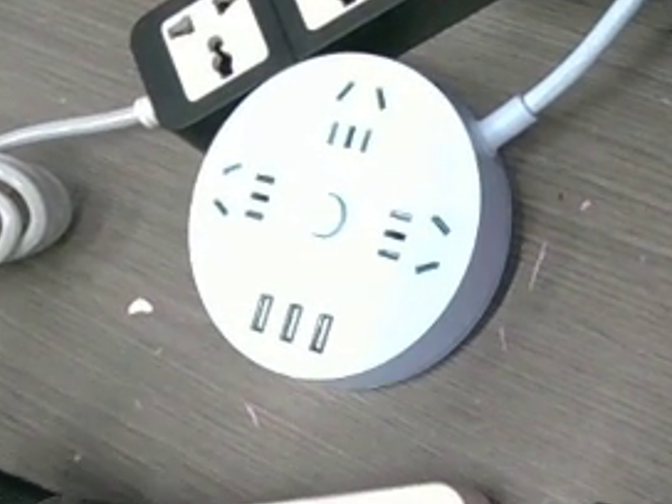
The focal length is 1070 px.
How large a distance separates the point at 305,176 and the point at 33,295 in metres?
0.140

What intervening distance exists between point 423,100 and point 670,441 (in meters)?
0.131

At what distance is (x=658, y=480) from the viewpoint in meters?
0.324

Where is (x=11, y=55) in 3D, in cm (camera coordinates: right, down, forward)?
(-13.6, -8.1, 46.4)

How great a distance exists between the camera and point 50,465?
1.352 feet

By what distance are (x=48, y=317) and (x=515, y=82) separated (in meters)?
0.202

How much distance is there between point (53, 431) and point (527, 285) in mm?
193

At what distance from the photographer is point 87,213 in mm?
431

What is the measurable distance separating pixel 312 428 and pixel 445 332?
0.065m

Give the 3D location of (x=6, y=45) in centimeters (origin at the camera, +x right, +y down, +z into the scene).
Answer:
(-13.9, -8.6, 46.7)

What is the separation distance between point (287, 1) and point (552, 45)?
9.1 cm

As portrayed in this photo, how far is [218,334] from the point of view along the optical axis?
1.299 feet

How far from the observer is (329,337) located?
34.4cm

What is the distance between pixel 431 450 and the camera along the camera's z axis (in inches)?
13.94

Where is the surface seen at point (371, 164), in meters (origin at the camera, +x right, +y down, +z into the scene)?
(0.012, -0.027, 0.349)

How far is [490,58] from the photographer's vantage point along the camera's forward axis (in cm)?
37.8

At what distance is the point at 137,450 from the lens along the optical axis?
398 millimetres

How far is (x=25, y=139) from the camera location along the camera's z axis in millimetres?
429
